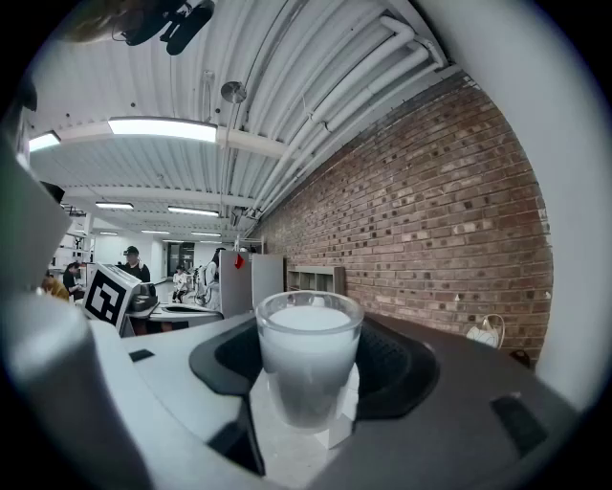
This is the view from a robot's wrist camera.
In this photo, of the cup at 308,364 and the spot at pixel 432,217, the more distant one is the spot at pixel 432,217.
Measured from the camera, the spot at pixel 315,256 is 166 cm away.
Seen from the camera, the spot at pixel 277,209 lies at a depth of 281 cm.
The depth at the spot at pixel 360,139 is 113 cm.
Relative to the camera, the spot at pixel 329,301 sits at a depth of 9 cm.
